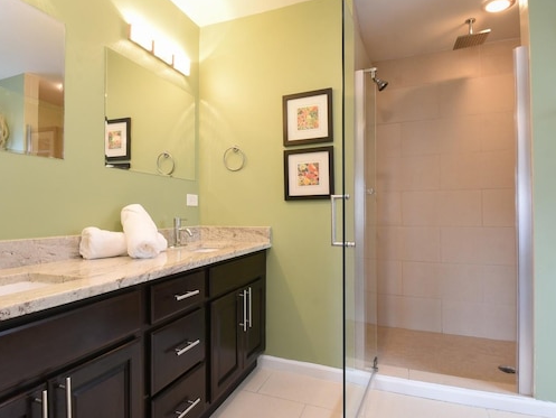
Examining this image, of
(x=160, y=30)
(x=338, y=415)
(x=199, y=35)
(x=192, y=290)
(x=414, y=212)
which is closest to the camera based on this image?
(x=192, y=290)

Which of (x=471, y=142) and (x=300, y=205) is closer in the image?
(x=300, y=205)

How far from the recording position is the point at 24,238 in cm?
129

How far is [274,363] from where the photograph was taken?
217 centimetres

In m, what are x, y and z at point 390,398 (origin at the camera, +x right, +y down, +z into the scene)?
(0.69, 1.15, 1.84)

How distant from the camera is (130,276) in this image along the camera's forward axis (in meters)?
1.06

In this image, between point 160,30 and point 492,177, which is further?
point 492,177

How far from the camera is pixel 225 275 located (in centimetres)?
168

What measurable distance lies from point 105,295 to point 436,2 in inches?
106

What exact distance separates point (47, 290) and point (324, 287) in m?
1.59

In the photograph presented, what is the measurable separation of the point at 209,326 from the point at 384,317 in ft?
6.68

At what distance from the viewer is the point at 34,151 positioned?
1.33 metres

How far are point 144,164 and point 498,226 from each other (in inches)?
113

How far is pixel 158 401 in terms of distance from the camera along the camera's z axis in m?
1.20

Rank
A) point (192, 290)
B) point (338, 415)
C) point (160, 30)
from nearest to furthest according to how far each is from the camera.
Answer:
1. point (192, 290)
2. point (338, 415)
3. point (160, 30)

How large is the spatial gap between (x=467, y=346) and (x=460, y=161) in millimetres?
1577

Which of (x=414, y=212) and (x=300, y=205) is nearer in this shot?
(x=300, y=205)

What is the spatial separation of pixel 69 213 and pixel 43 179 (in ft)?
0.63

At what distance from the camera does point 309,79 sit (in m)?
2.12

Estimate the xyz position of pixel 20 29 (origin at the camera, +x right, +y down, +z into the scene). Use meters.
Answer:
(-1.10, -0.76, 1.30)

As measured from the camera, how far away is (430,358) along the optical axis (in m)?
2.28

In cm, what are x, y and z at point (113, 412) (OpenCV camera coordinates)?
(-55, 68, 101)

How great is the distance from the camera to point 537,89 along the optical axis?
167 centimetres
